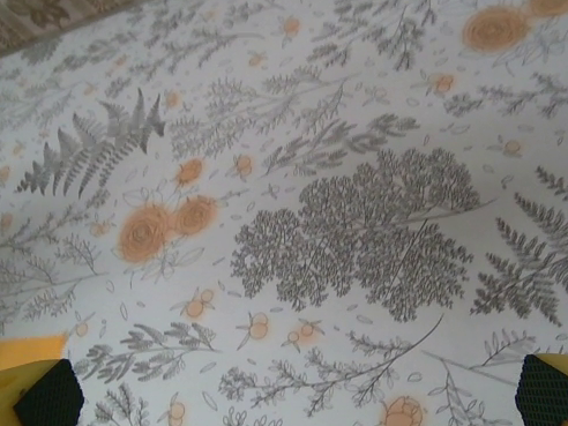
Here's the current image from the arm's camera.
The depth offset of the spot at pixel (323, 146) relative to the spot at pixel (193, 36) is -10 centimetres.
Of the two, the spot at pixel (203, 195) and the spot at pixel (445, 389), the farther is the spot at pixel (203, 195).
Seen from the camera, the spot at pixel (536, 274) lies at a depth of 23 centimetres.
